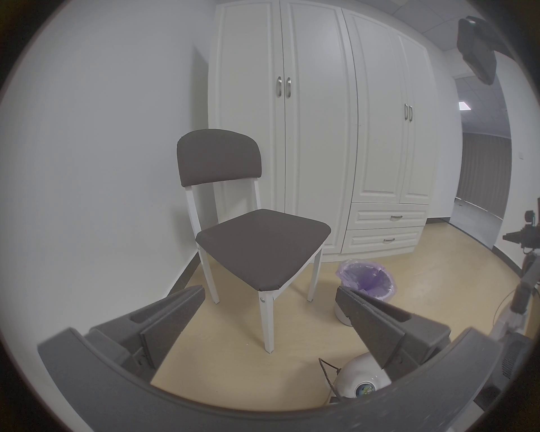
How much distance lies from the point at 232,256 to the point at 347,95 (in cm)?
92.1

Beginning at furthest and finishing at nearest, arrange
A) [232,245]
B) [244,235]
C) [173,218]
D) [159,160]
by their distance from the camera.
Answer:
[173,218], [159,160], [244,235], [232,245]

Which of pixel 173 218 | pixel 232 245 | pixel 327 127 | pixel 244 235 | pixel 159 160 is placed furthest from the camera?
pixel 173 218

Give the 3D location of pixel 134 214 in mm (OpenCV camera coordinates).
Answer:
(-531, -8, 447)

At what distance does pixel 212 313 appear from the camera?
0.612 m

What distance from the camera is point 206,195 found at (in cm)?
105.1

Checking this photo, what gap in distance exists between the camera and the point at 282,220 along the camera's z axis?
58.0cm

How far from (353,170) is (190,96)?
1.155m

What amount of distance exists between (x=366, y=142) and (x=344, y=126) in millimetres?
156

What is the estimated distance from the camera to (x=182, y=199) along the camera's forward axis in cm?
80.8

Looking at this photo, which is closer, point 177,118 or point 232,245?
point 232,245

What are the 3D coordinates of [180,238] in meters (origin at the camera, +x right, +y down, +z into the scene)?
(-0.523, 0.130, 0.774)

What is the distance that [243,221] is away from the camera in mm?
581

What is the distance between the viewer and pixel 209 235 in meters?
0.473

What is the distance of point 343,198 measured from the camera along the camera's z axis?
0.790 metres

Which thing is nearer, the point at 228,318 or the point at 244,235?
the point at 244,235

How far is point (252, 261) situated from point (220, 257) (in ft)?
0.303

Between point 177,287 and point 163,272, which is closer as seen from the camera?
point 163,272

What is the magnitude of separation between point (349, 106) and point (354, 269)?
0.823 metres

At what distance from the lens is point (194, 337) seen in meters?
0.479

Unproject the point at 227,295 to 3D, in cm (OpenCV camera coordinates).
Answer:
(-23.0, 43.5, 73.2)

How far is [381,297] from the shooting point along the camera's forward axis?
0.402 m

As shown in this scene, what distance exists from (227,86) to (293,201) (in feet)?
2.343
